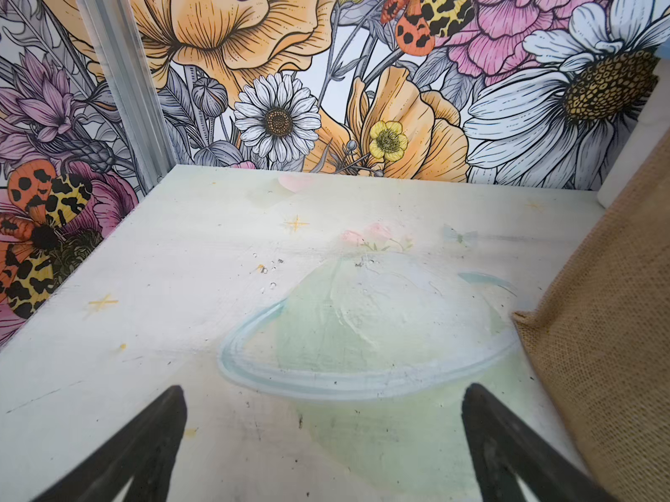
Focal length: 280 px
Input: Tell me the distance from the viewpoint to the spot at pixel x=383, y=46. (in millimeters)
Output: around 354 millimeters
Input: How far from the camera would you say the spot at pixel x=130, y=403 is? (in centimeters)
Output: around 17.9 centimeters
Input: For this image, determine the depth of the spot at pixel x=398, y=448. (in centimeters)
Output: around 17.2 centimeters
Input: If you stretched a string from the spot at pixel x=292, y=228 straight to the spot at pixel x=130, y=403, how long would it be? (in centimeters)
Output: around 20.0 centimeters
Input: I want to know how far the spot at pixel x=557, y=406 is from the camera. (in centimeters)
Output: around 19.3 centimeters
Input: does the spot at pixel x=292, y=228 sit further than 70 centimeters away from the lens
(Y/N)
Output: N
